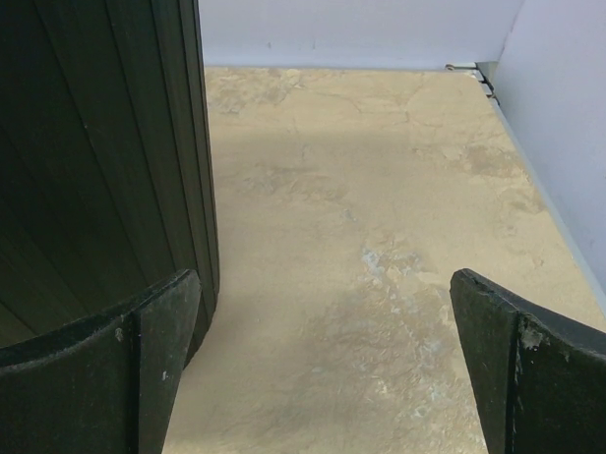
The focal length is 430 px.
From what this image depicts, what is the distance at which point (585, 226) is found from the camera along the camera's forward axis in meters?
0.355

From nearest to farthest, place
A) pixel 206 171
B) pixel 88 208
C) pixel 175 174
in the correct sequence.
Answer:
pixel 88 208, pixel 175 174, pixel 206 171

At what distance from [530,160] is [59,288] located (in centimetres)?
44.2

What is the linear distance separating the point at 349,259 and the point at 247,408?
0.119 meters

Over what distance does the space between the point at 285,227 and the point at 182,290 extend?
0.184 meters

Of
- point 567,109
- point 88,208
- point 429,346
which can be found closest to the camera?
point 88,208

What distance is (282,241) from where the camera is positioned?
0.309m

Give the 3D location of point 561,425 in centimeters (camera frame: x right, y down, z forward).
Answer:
(4.9, 3.8, 7.7)

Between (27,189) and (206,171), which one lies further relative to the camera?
(206,171)

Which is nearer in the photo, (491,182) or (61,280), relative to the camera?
(61,280)

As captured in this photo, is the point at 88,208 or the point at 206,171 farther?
the point at 206,171

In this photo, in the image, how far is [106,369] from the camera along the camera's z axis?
9.1cm

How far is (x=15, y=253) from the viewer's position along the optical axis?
113 millimetres

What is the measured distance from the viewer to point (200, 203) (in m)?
0.195

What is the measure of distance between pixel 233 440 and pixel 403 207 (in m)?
0.204

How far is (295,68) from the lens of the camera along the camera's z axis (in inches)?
19.46

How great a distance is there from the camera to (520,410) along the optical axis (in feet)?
0.307

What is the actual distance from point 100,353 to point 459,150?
1.173 feet

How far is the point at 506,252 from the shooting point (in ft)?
1.003

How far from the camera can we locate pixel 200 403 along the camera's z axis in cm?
23.4

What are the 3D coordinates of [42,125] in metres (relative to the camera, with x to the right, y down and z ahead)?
(-0.061, -0.024, 0.103)

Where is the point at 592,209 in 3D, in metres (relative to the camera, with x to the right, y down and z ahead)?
(0.249, -0.015, 0.348)

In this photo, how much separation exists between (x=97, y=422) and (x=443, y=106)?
1.367 feet
